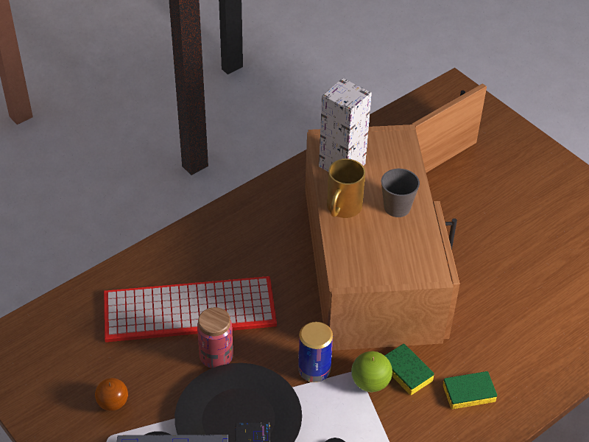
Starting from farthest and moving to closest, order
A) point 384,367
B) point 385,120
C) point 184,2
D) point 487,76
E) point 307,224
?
1. point 487,76
2. point 184,2
3. point 385,120
4. point 307,224
5. point 384,367

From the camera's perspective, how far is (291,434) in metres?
2.183

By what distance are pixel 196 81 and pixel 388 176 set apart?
46.79 inches

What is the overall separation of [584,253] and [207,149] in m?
1.533

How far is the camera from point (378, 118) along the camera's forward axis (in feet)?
9.270

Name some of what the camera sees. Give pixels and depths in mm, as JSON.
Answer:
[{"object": "cup", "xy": [399, 191], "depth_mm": 2369}, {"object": "mug", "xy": [345, 188], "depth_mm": 2278}]

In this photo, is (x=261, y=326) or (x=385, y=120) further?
(x=385, y=120)

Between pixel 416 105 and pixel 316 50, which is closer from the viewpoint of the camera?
pixel 416 105

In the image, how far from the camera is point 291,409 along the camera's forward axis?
2.223m

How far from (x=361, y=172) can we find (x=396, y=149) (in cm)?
19.7

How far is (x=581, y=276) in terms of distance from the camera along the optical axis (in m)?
2.486

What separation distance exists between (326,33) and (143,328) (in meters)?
2.048

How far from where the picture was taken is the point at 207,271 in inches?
97.58

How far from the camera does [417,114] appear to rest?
283.7 centimetres

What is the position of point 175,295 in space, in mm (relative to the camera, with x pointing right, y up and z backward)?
(-253, -158, -2411)

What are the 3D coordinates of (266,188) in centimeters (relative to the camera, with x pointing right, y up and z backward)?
(-6.6, 7.5, -265.2)

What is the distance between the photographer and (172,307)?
7.833 feet

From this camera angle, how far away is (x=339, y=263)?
2259mm
